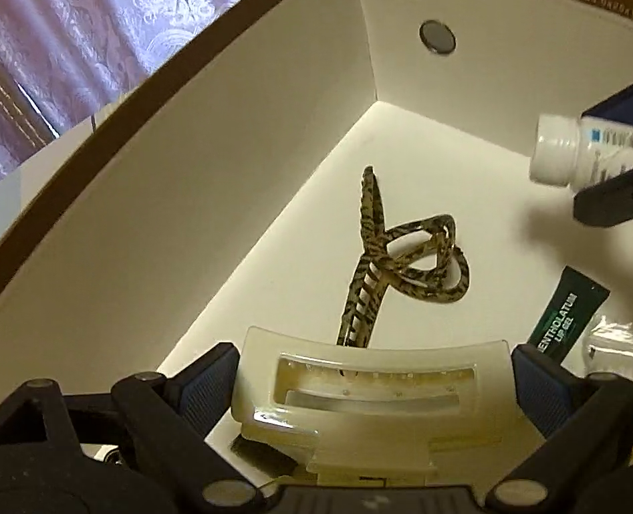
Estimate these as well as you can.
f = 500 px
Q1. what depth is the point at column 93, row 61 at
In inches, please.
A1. 42.6 inches.

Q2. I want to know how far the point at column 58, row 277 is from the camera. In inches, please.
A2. 6.4 inches.

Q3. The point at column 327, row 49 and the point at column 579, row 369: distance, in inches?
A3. 7.4 inches.

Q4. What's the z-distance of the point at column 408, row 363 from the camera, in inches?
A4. 5.6 inches.

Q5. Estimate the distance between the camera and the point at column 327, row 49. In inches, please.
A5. 8.9 inches.

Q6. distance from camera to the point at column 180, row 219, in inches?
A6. 8.0 inches.

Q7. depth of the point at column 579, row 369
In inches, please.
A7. 7.3 inches.

